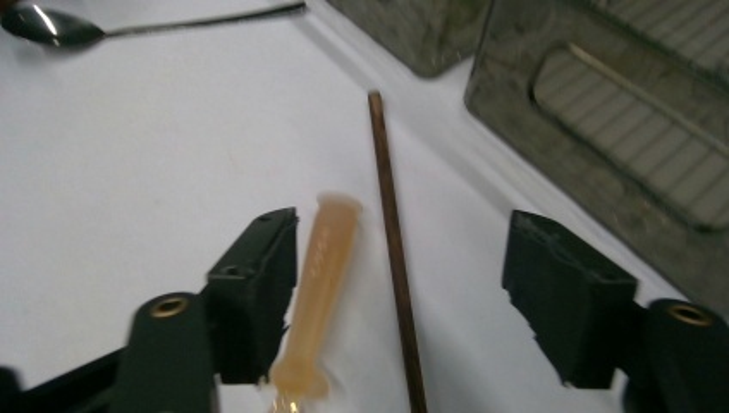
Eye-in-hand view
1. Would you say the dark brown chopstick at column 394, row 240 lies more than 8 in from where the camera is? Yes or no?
no
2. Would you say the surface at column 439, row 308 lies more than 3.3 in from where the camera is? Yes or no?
yes
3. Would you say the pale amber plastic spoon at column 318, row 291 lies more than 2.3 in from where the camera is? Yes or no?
yes
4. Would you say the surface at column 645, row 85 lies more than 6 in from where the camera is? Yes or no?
no
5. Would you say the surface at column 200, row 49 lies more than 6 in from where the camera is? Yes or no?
yes
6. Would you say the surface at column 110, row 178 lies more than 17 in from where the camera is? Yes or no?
no
